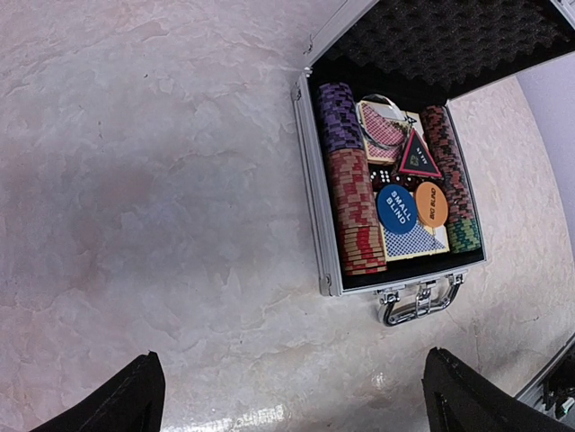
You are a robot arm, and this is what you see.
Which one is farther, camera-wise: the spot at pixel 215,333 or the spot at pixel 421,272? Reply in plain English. As for the spot at pixel 215,333 and the spot at pixel 421,272, the farther away is the spot at pixel 421,272.
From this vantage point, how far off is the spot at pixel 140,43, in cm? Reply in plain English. The spot at pixel 140,43 appears at a camera distance of 26 centimetres.
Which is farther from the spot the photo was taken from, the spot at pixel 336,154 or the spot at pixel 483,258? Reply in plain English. Between the spot at pixel 336,154 and the spot at pixel 483,258, the object deeper in the scene is the spot at pixel 483,258.
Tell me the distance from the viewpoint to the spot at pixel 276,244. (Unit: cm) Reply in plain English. From the lens, the spot at pixel 276,244 is about 26 centimetres away.
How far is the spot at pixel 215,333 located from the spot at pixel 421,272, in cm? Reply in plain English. The direct distance between the spot at pixel 215,333 and the spot at pixel 421,272 works out to 19 centimetres.
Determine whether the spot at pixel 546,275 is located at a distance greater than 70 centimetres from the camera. No.
